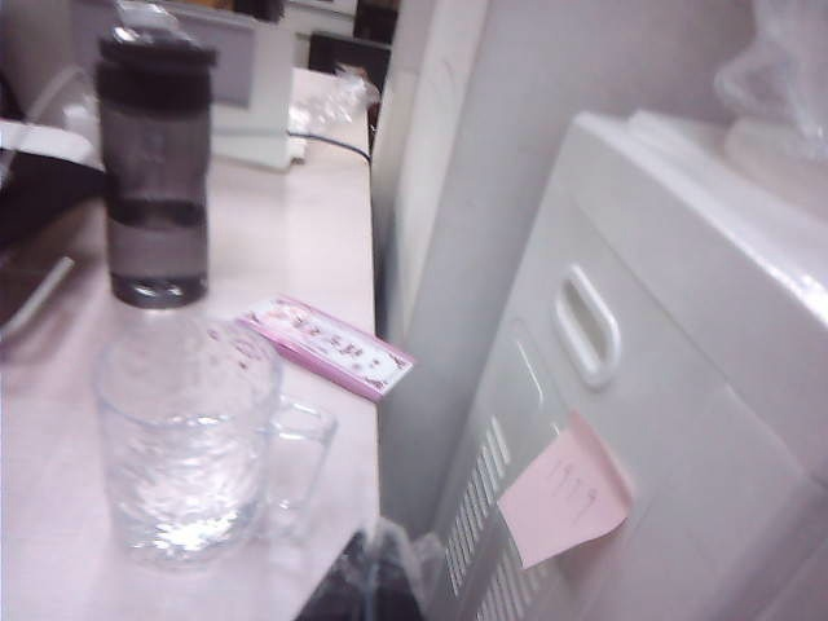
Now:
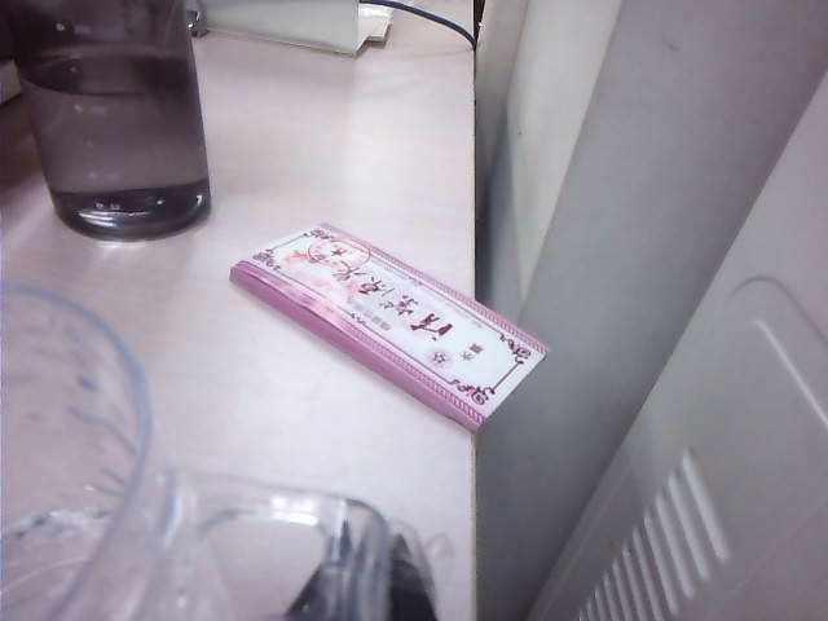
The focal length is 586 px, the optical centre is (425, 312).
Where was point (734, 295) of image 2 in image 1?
[508, 327]
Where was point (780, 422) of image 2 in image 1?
[523, 386]
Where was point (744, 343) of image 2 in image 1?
[511, 351]
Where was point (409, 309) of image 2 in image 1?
[337, 342]
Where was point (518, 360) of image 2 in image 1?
[398, 366]
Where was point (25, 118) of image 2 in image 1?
[65, 228]
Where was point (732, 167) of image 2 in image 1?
[507, 260]
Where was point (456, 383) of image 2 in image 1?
[366, 379]
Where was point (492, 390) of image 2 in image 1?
[385, 382]
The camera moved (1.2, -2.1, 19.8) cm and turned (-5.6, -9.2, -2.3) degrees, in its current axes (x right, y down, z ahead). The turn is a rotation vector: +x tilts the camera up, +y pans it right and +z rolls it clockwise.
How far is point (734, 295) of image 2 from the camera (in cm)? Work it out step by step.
Same point in image 1: (508, 327)
Lens distortion: small
Corrected for the turn = (508, 327) rotated by (5.6, 9.2, 2.3) degrees = (608, 274)
Shift in x = 608 - 734 = -126 px
Pixels from centre = 608 - 425 = 183 px
Depth = (focal length × move right - pixels from centre × move ahead) / shift = (586 × 1.2 - 183 × 19.8) / (-126) = (703.2 - 3623.4) / (-126) = -2920.2 / (-126) = 23.2 cm
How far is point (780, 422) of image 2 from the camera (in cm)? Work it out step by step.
Same point in image 1: (523, 386)
Lens distortion: small
Corrected for the turn = (523, 386) rotated by (5.6, 9.2, 2.3) degrees = (620, 336)
Shift in x = 620 - 780 = -160 px
Pixels from centre = 620 - 425 = 195 px
Depth = (focal length × move right - pixels from centre × move ahead) / shift = (586 × 1.2 - 195 × 19.8) / (-160) = (703.2 - 3861) / (-160) = -3157.8 / (-160) = 19.7 cm
